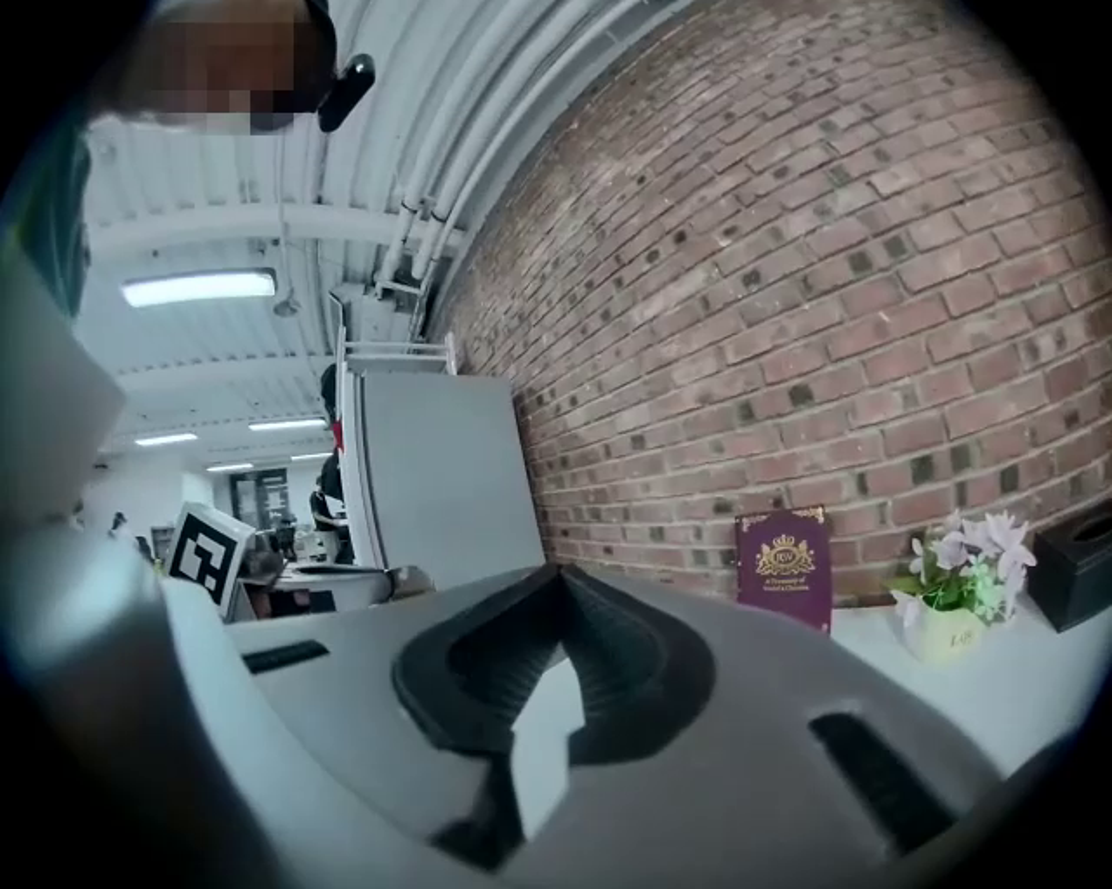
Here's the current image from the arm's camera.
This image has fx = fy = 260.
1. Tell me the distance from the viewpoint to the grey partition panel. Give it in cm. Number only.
73.8
